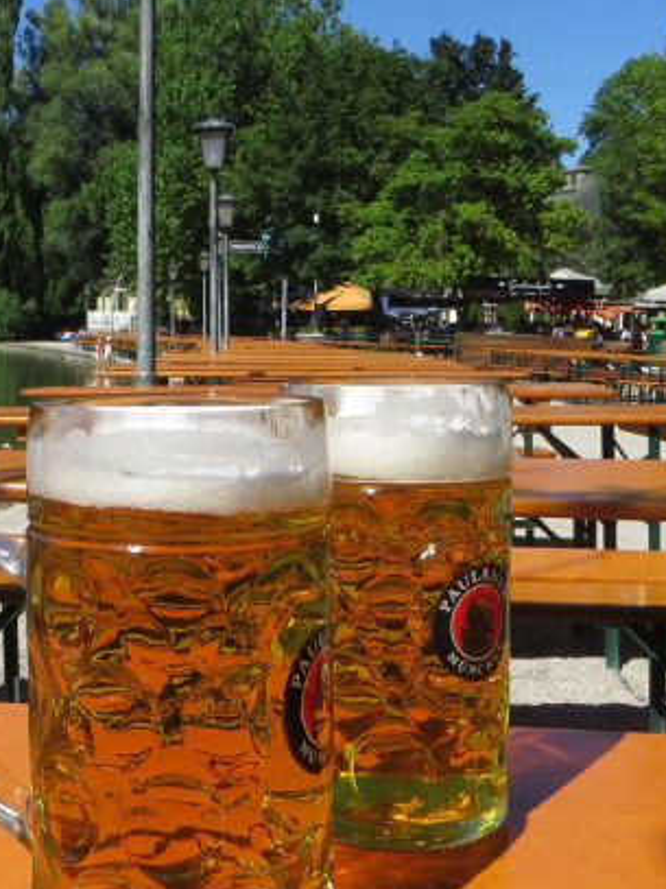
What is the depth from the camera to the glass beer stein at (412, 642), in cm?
70.4
